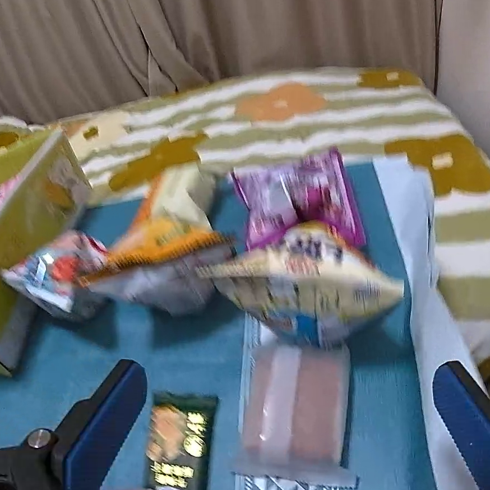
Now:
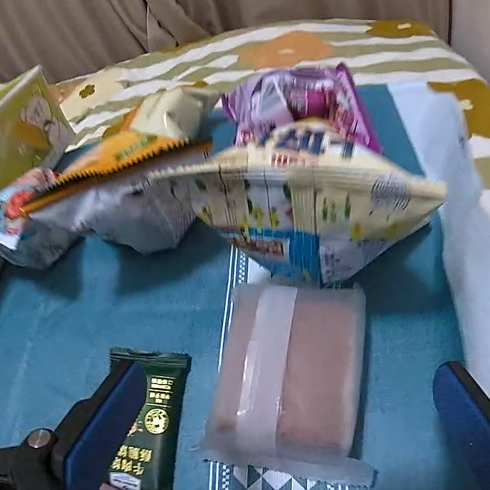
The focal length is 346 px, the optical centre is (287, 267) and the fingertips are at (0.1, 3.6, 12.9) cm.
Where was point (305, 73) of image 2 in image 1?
[305, 166]
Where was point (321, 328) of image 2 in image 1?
[319, 376]
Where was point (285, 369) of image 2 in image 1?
[294, 406]
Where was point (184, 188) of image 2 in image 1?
[223, 281]
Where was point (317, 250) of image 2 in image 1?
[315, 326]
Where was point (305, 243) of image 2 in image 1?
[308, 322]
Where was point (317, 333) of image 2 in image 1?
[315, 380]
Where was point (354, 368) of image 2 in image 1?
[342, 404]
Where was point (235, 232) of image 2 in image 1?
[257, 312]
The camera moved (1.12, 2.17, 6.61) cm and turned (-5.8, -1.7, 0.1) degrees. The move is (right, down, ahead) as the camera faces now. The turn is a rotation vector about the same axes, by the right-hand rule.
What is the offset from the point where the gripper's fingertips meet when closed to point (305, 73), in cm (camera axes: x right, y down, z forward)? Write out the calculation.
Match in image 1: (305, 166)
Lens distortion: too large to triangulate
Estimated depth ≈ 21.8 cm
Right of the camera ≈ 1.3 cm
Down from the camera ≈ -13.8 cm
From the fingertips = (right, down, depth) - fingertips = (1.3, -13.8, 21.8) - (0.1, 3.6, 12.9) = (1.2, -17.4, 8.9) cm
Is that point where the fingertips would close? no
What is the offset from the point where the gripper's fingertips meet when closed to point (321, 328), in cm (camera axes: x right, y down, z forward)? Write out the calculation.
Match in image 1: (319, 376)
Lens distortion: too large to triangulate
Estimated depth ≈ 15.8 cm
Right of the camera = (x - centre x) · depth / focal length = (321 - 287) · 15.8 / 346 = 1.6 cm
Down from the camera = (y - centre y) · depth / focal length = (328 - 267) · 15.8 / 346 = 2.8 cm
From the fingertips = (right, down, depth) - fingertips = (1.6, 2.8, 15.8) - (0.1, 3.6, 12.9) = (1.5, -0.8, 2.9) cm
Is that point where the fingertips would close? no
